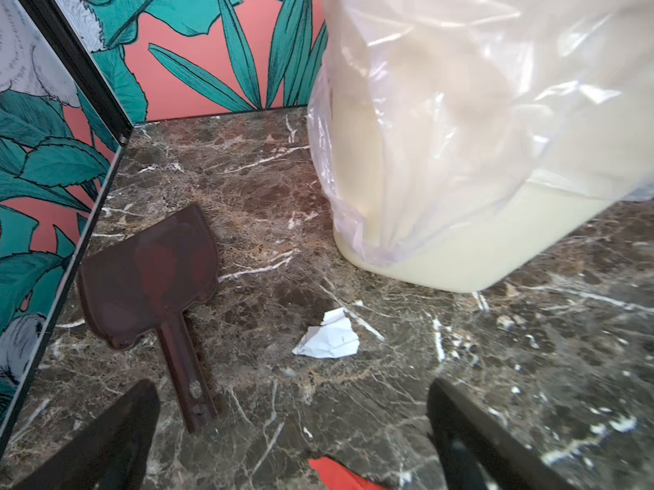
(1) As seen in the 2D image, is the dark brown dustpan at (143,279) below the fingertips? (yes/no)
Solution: No.
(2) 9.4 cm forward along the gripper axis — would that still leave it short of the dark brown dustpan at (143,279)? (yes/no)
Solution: Yes.
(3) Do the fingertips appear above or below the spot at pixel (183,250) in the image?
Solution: Below.
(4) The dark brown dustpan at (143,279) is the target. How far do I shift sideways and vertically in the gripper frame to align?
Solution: Left by 17.4 cm and down by 10.6 cm.
